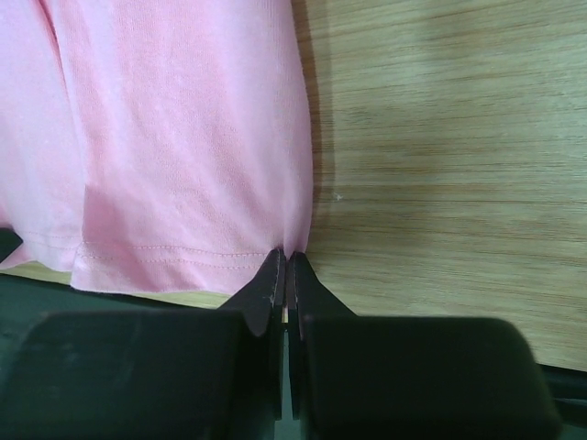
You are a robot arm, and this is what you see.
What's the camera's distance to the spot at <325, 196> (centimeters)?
around 13.5 cm
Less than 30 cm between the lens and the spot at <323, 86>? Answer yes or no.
yes
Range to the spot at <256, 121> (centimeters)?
around 12.9 cm
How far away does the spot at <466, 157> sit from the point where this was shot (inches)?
around 4.3 in
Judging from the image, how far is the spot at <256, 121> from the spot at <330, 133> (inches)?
around 1.1 in
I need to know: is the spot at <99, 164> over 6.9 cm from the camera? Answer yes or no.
yes
